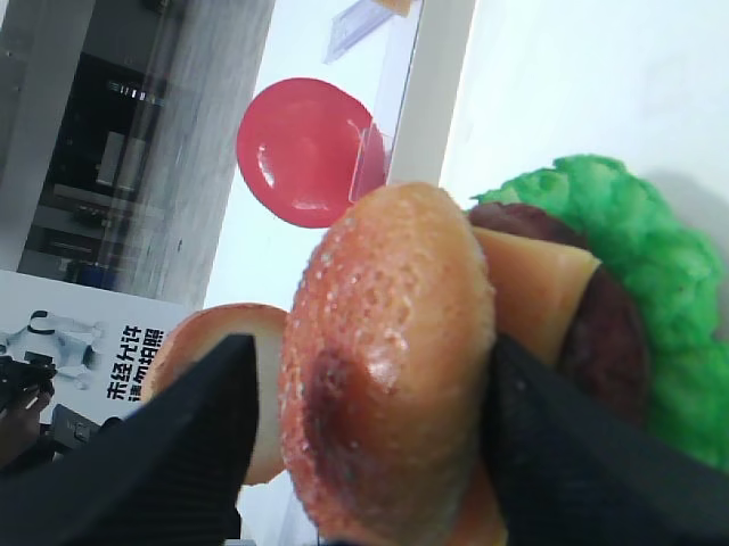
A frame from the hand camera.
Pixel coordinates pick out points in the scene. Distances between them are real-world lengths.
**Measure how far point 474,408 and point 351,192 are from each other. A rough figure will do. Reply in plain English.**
Between point 474,408 and point 351,192, the distance is 8 inches.

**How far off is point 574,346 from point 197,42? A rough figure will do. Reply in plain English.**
Straight-line distance, point 197,42 to point 574,346: 264 inches.

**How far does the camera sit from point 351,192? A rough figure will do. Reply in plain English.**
The camera sees point 351,192 at a depth of 11 inches.

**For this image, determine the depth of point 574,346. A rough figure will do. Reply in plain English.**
The depth of point 574,346 is 5 inches.

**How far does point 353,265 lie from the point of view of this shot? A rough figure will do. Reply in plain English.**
Point 353,265 appears at a camera distance of 5 inches.

